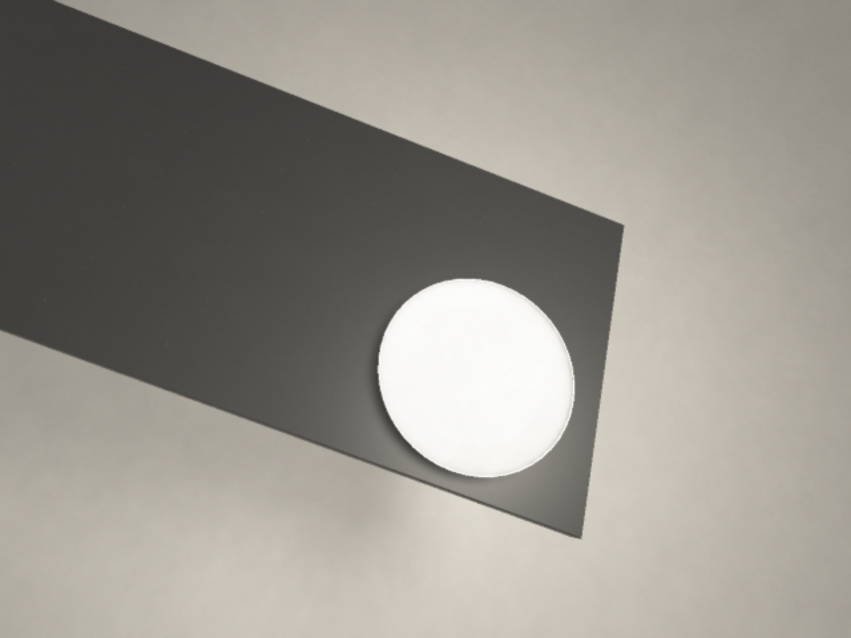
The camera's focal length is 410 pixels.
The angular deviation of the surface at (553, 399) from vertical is 72°.
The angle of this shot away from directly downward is 25°.
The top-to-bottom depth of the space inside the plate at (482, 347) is 0.7 inches.
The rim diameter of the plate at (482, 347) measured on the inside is 10.3 inches.
